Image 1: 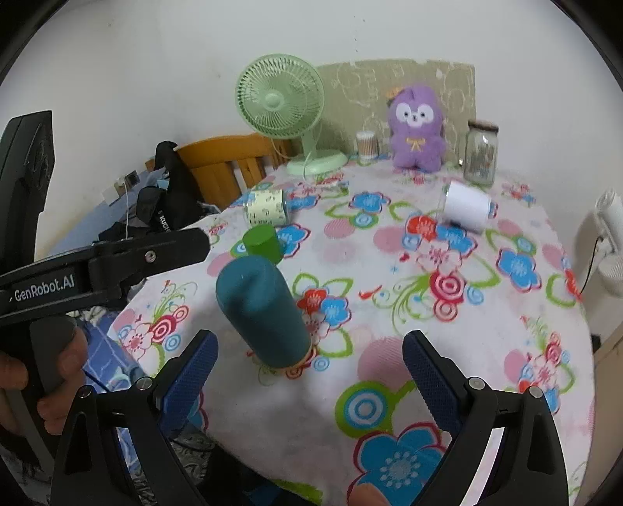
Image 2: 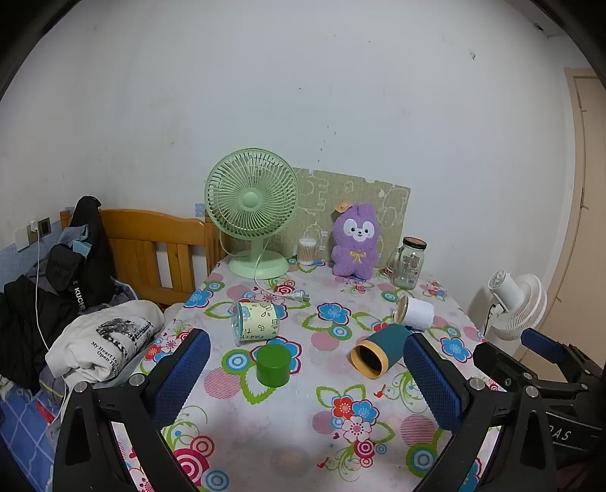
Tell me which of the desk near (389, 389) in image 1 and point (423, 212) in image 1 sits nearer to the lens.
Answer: The desk near (389, 389) in image 1
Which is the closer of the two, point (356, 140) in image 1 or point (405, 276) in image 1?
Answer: Point (405, 276) in image 1
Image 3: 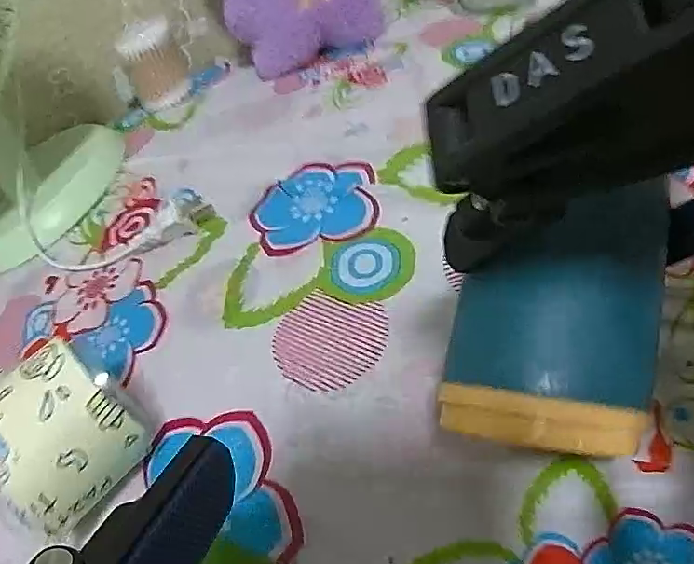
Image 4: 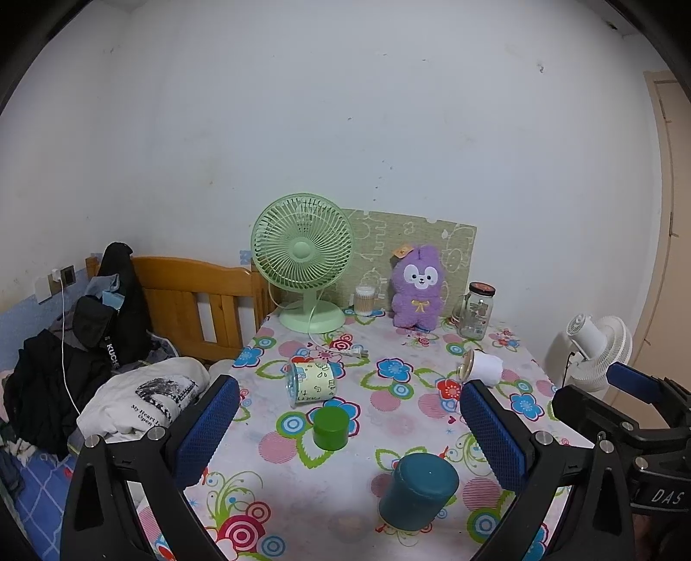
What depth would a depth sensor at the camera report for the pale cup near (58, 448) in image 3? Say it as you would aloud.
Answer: Nineteen centimetres
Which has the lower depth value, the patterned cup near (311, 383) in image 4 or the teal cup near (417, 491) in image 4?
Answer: The teal cup
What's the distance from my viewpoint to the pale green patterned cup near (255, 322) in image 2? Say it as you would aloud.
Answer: Thirty-six centimetres
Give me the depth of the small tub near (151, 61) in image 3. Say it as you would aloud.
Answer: Forty-six centimetres
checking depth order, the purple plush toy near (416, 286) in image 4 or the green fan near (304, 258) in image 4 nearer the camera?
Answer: The green fan
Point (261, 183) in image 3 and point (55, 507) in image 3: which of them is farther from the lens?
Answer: Point (261, 183) in image 3
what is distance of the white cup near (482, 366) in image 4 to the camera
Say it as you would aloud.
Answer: Forty-five centimetres
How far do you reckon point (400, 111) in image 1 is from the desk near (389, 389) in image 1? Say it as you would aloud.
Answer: Fifty-six centimetres
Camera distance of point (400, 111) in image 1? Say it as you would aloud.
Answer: Forty-five centimetres
